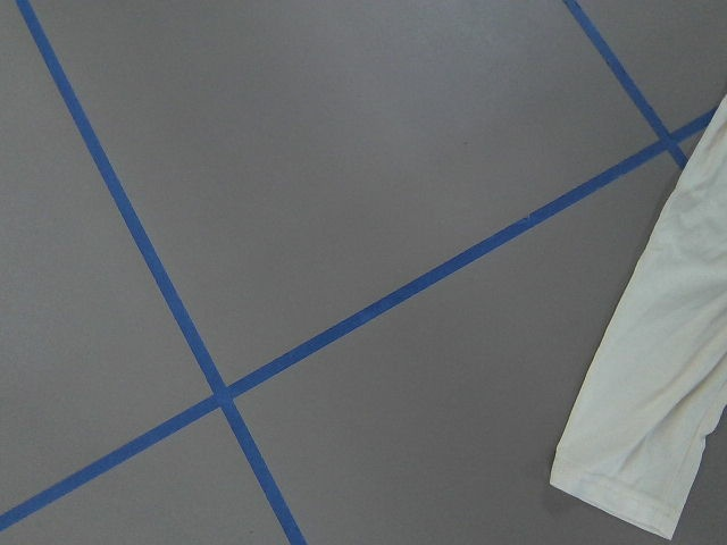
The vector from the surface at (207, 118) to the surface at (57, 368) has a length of 8.7 inches.
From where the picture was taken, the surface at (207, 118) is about 16.6 inches away.
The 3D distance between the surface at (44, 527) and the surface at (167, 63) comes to 14.2 inches.
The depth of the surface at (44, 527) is 14.4 inches.
